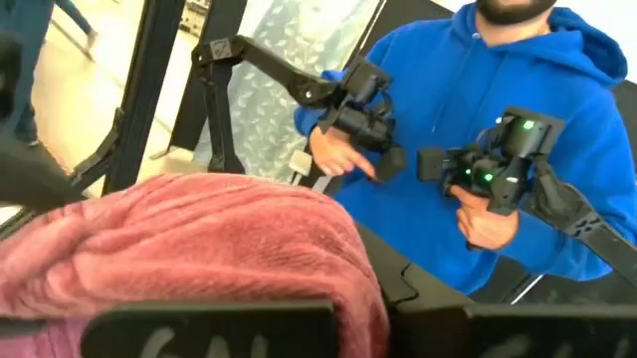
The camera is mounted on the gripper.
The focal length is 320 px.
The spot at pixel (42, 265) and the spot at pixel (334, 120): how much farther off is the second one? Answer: My estimate is 49.3 cm.
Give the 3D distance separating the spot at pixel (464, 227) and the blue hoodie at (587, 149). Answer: Close to 26.6 cm.
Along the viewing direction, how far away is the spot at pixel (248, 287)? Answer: Around 6.8 cm.
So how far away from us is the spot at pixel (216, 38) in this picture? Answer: 222.5 cm, roughly.
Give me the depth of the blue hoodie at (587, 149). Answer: Depth: 57.4 cm.
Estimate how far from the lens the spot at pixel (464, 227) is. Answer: 56.8 cm or so.
